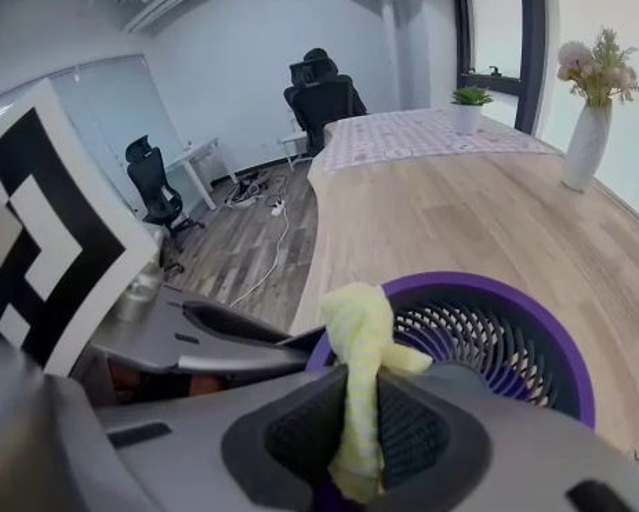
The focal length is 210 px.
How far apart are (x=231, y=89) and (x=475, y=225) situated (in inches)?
136.14

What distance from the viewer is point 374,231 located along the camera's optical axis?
30.3 cm

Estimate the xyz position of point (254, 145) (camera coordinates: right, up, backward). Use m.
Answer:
(-1.009, 1.630, -2.959)

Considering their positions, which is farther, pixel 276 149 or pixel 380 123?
pixel 276 149

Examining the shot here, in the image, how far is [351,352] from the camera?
0.334 feet

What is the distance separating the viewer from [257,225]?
2.037 meters

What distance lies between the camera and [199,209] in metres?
2.986

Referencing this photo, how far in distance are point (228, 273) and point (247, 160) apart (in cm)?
221.9

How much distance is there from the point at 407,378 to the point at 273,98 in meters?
3.319

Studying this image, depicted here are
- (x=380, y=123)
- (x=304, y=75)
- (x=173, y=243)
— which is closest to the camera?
(x=380, y=123)

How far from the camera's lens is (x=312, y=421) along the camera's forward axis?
0.238ft

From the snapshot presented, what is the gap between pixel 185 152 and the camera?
259.9 centimetres

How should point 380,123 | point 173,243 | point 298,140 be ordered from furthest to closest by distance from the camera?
point 298,140 → point 173,243 → point 380,123

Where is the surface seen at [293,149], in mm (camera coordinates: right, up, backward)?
(-427, 1564, -2964)

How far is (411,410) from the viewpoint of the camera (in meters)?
0.062

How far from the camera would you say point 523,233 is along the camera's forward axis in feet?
0.679

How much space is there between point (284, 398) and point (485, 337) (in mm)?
122

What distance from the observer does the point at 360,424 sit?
0.090m

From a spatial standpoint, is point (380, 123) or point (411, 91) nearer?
point (380, 123)

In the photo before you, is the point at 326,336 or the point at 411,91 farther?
the point at 411,91

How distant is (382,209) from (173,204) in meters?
2.505

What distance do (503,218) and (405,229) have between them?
0.159 metres

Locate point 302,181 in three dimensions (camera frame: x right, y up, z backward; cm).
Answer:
(-21.7, 89.9, -249.4)
